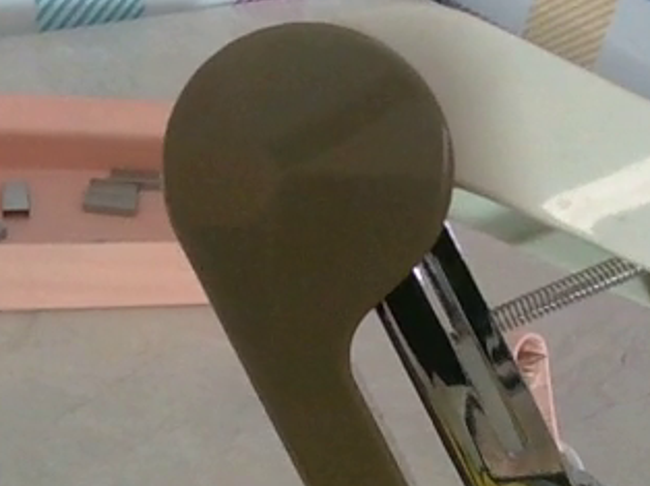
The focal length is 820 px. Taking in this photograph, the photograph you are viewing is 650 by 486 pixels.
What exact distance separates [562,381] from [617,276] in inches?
13.70

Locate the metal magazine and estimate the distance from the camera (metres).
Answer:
(491, 418), 0.077 metres

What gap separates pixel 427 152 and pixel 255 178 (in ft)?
0.046

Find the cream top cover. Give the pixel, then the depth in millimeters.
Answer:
(595, 160), 73 millimeters

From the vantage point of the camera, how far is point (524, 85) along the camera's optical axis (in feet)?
0.238

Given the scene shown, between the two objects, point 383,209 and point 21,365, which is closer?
point 383,209

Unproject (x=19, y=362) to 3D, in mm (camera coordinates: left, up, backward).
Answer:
(130, -52, -366)

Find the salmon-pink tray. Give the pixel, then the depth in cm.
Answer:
(36,278), 37.5 cm

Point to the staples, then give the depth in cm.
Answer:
[108, 191], 46.8 cm

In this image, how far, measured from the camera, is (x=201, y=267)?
2.77 inches

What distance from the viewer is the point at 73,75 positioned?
57.8 centimetres

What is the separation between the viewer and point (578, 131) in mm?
73

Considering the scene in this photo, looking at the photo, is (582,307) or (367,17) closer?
(367,17)

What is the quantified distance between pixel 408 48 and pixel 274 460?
0.291m

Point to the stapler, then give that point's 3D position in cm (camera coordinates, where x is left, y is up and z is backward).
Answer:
(305, 170), at (0.1, 0.6, -6.7)

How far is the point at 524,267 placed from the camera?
481 millimetres

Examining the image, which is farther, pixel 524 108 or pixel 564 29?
pixel 564 29

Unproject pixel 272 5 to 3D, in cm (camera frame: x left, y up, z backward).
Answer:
(4.4, 21.0, -74.7)

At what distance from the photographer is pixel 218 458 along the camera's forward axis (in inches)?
13.35

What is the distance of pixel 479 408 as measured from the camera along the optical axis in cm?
7.6

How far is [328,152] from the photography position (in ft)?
0.219
